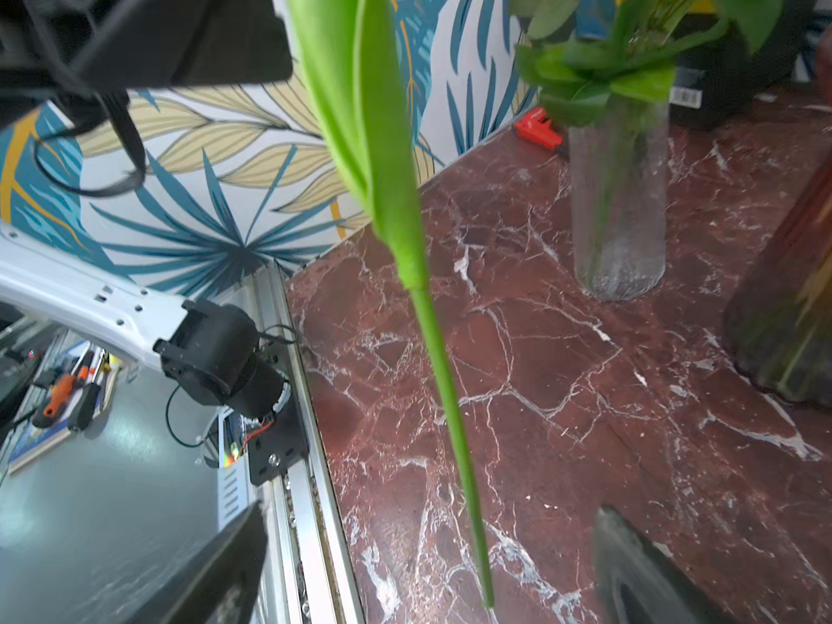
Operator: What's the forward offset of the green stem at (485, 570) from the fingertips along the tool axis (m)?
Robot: 0.101
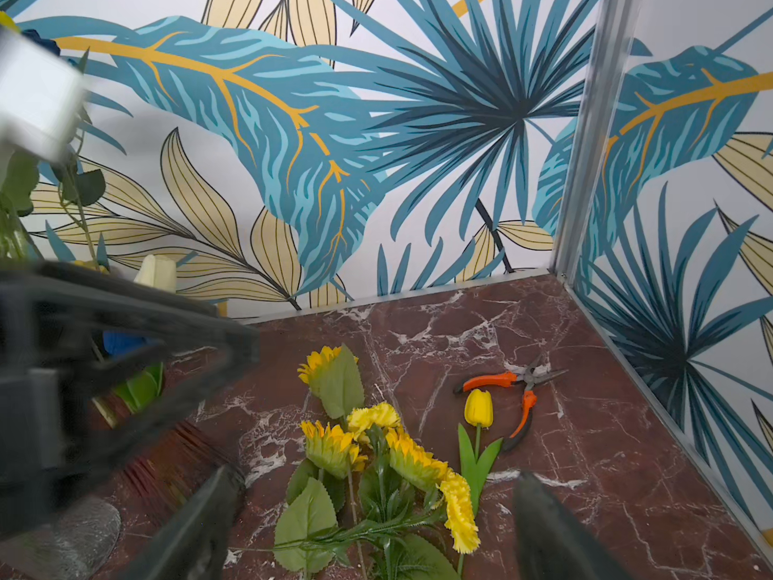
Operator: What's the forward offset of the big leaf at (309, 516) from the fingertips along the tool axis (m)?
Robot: 0.180
